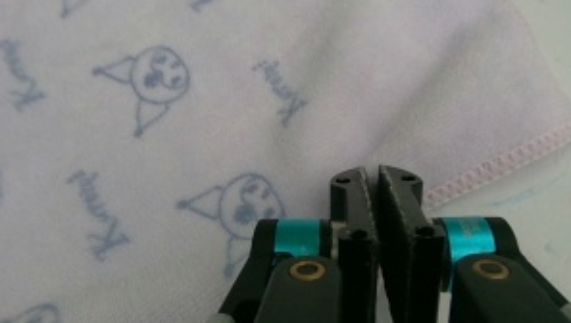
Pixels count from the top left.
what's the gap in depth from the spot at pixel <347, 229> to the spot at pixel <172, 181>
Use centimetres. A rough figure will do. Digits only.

4

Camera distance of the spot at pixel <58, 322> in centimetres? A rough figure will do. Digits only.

11

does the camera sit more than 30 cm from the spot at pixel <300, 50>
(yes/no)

No.

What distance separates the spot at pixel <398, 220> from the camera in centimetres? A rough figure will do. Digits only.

8

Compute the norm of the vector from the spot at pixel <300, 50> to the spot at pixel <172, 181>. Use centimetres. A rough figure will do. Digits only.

5

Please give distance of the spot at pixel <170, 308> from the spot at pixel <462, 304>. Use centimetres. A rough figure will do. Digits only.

7

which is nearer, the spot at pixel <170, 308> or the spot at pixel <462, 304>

spot at pixel <462, 304>

